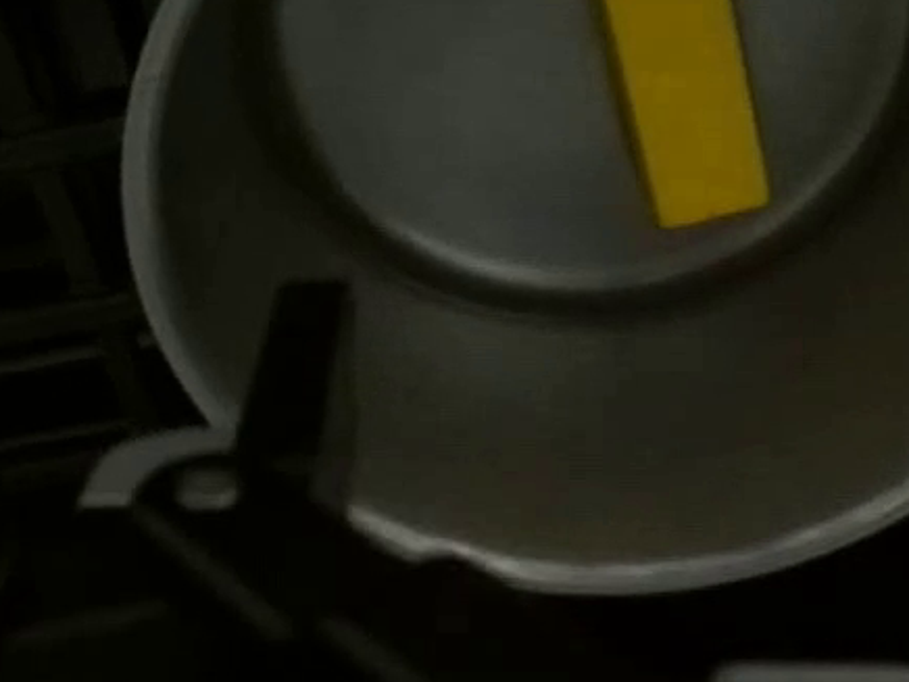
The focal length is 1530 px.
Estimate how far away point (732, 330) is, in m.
0.39
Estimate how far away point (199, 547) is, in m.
0.11
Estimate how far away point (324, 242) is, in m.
0.37
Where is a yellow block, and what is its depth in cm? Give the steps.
Pixel: (678, 44)
Opposite edges: (609, 55), (739, 28)
Span in pixels = √((739 − 609)² + (55 − 28)²) = 133 px
Real span ≈ 2.9 cm
Distance = focal length × real span / span in pixels = 1530 × 2.9 / 133 = 33.4 cm
